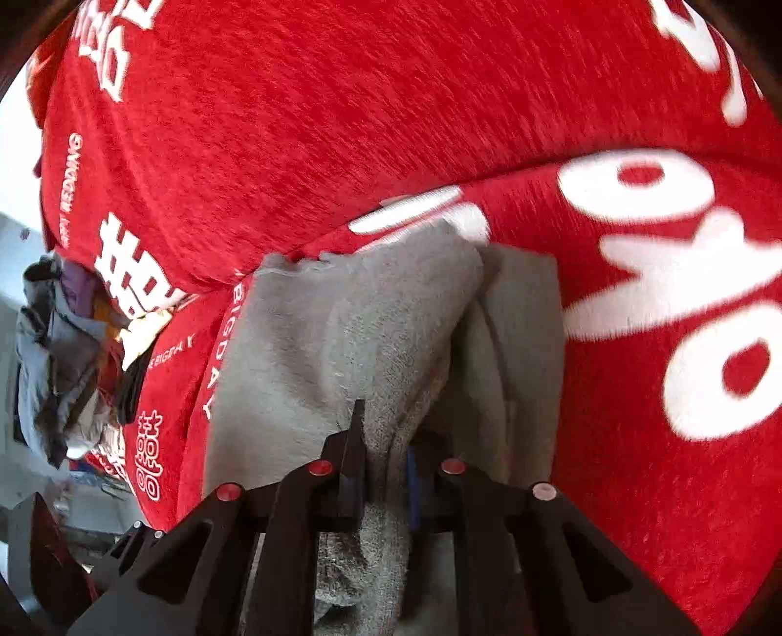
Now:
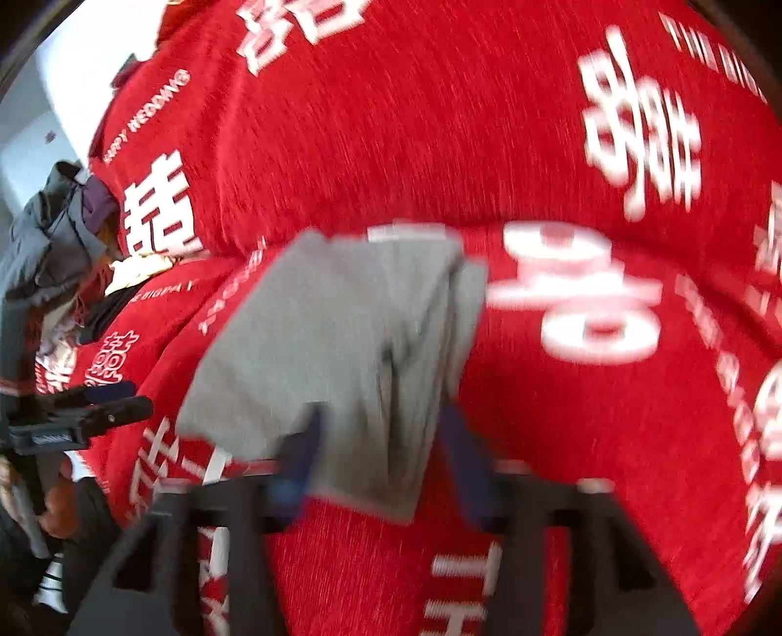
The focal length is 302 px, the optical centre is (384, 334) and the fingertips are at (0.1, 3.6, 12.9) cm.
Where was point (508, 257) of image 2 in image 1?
[574, 217]
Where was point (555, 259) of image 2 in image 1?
[646, 207]
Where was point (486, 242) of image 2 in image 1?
[534, 199]
